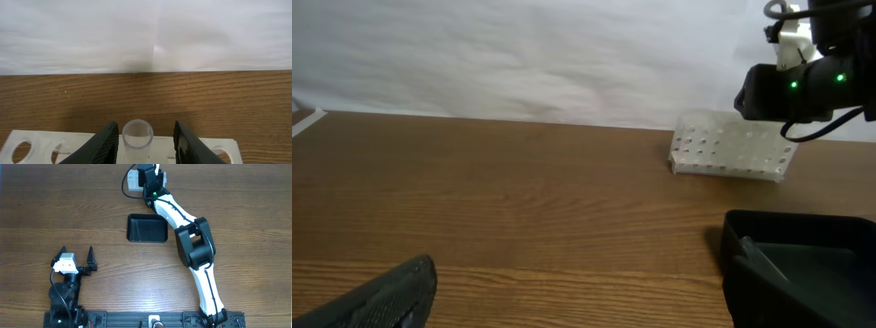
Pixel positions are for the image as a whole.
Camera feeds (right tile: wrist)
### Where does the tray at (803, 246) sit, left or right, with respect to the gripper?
Right

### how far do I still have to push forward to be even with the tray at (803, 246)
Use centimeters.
21 centimeters

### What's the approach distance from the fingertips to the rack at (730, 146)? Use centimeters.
36 centimeters

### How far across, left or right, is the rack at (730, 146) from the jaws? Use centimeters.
Right: 23 centimeters

